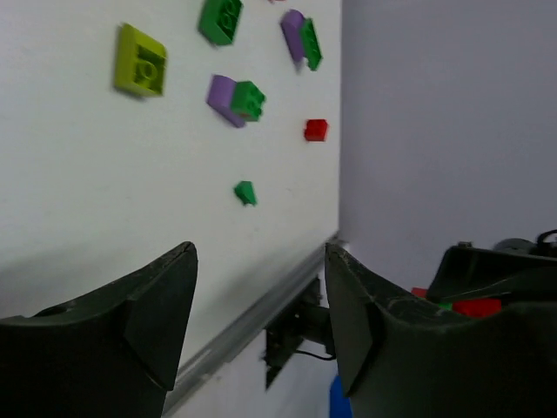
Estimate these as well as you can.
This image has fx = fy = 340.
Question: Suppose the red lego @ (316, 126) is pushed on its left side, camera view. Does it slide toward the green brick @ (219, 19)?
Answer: No

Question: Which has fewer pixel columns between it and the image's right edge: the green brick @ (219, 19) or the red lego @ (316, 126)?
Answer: The red lego

